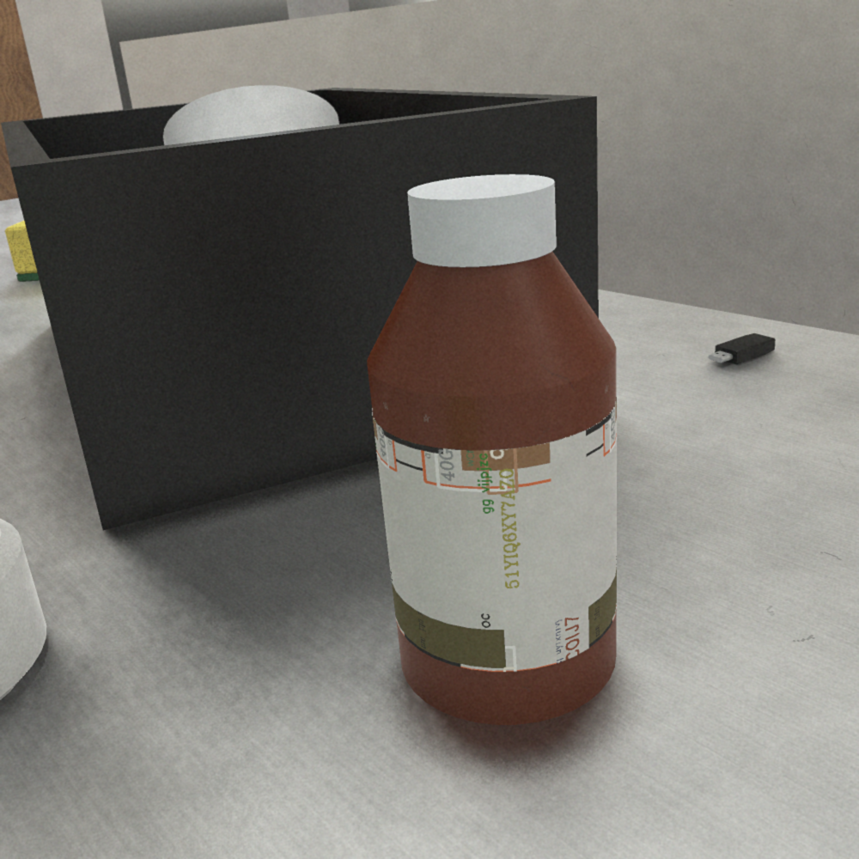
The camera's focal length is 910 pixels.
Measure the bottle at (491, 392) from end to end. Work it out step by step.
True span ≈ 12.1 cm
Edges: (491, 175), (491, 723)
Span in pixels = 723 - 175 = 548 px
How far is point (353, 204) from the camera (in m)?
0.308
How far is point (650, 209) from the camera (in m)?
0.662
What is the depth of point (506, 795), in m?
0.188
